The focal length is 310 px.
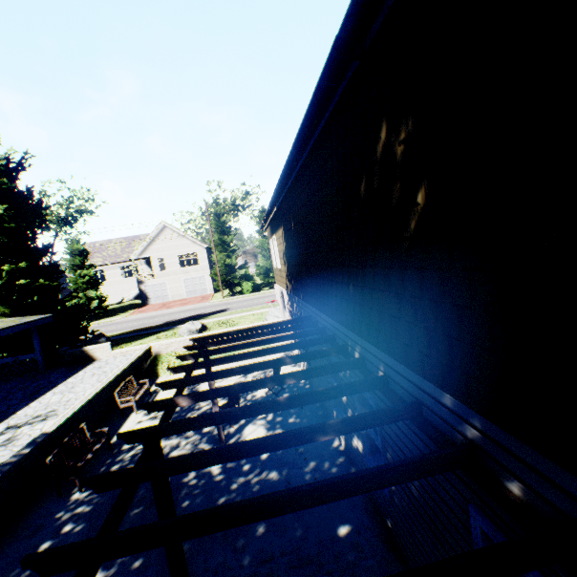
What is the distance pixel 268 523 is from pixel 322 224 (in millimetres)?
5868

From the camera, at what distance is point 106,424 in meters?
11.3

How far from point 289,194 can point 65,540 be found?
9478mm

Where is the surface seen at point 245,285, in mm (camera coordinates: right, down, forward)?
(-5391, -432, 38496)

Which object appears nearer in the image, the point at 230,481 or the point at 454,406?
the point at 454,406

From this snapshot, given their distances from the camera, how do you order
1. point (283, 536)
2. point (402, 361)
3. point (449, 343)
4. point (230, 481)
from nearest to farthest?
1. point (449, 343)
2. point (402, 361)
3. point (283, 536)
4. point (230, 481)

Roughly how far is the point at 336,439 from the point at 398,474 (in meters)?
6.25

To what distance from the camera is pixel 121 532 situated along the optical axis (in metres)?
2.26

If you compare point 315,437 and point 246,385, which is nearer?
point 315,437

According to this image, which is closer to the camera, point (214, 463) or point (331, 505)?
point (214, 463)

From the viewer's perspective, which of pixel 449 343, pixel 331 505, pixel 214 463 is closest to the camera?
pixel 449 343

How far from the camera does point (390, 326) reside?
3.78 metres

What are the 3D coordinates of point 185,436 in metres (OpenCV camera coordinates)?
(-3.22, 4.61, 9.60)

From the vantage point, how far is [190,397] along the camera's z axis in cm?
460

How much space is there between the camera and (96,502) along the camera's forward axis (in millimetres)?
7270

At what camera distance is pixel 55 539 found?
639cm

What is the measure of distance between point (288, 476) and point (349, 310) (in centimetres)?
449

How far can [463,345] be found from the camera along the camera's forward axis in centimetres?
250

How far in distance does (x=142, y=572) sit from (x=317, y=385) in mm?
6055

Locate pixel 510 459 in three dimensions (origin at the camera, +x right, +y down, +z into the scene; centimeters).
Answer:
(158, 121, 223)

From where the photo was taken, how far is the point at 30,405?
38.2ft

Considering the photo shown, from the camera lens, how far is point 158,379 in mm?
15286

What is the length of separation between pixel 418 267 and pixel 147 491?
8.19 m
